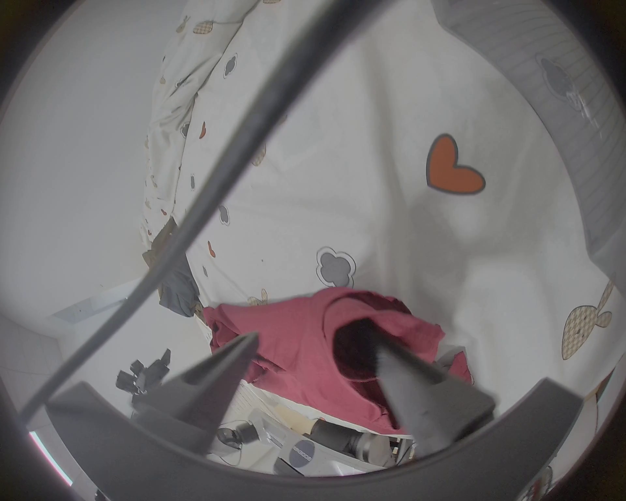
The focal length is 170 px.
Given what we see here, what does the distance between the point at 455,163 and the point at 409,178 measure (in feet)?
0.108

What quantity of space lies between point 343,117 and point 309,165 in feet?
0.169

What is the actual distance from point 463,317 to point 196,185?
0.503 meters

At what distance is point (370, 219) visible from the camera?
5.05 inches

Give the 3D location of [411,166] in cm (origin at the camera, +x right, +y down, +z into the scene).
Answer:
(6.7, -5.7, 9.8)

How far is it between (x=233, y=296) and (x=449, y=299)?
0.381 metres

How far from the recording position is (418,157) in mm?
93

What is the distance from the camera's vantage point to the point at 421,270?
114 mm

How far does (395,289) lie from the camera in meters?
0.131

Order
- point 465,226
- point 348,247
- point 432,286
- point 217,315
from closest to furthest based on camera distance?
point 465,226
point 432,286
point 348,247
point 217,315

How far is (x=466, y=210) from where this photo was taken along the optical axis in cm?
8.4

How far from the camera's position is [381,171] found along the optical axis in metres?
0.112

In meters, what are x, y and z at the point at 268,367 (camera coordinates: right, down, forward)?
(-0.102, 0.266, 0.335)

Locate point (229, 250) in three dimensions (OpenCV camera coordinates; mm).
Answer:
(-157, -1, 300)

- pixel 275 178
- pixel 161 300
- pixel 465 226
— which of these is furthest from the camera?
pixel 161 300

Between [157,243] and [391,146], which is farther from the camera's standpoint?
[157,243]

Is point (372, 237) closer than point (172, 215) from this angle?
Yes

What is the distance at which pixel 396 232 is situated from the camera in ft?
0.389

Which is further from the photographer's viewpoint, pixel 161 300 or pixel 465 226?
pixel 161 300

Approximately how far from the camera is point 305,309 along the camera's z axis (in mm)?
204

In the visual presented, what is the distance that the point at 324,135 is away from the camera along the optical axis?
128mm

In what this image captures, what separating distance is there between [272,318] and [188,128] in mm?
497

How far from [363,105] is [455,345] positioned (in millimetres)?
209
